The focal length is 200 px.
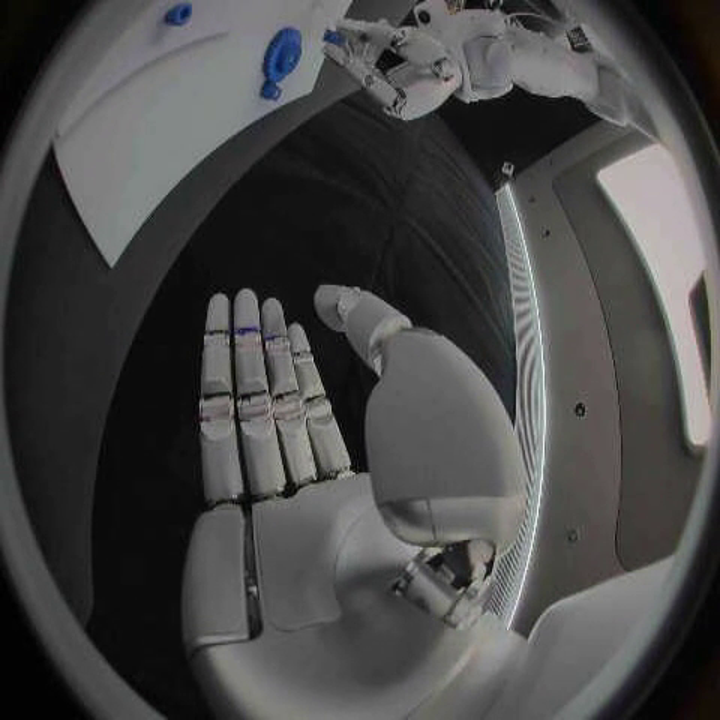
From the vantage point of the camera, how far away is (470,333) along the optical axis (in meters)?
1.033

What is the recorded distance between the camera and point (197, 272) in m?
0.403

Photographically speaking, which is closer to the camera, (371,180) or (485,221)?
(371,180)

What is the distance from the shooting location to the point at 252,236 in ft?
1.682

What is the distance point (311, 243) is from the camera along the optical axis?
606mm

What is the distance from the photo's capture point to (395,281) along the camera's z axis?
772 mm

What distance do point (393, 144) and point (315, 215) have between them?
70.8 cm

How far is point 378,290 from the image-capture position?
2.356ft

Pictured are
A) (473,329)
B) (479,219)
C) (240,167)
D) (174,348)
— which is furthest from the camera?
(479,219)

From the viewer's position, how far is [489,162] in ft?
5.169

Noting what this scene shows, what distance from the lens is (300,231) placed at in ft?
1.934

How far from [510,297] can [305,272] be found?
180.0 centimetres

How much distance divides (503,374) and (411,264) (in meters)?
1.004

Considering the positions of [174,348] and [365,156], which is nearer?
[174,348]

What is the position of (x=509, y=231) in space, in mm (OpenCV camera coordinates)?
(1620, -1071, 1591)

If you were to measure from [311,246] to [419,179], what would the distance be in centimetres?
80.5

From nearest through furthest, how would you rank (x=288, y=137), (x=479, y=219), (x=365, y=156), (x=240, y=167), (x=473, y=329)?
(x=240, y=167)
(x=288, y=137)
(x=365, y=156)
(x=473, y=329)
(x=479, y=219)

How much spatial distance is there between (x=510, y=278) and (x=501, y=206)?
804 mm

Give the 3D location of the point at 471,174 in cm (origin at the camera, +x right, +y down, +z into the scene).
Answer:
(109.9, -138.6, 140.6)

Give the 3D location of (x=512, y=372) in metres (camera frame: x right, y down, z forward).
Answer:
(1.261, 0.084, 1.331)

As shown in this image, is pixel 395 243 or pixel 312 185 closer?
pixel 312 185

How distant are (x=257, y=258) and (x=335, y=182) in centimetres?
40.6

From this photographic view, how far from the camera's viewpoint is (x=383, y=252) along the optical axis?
0.754 m
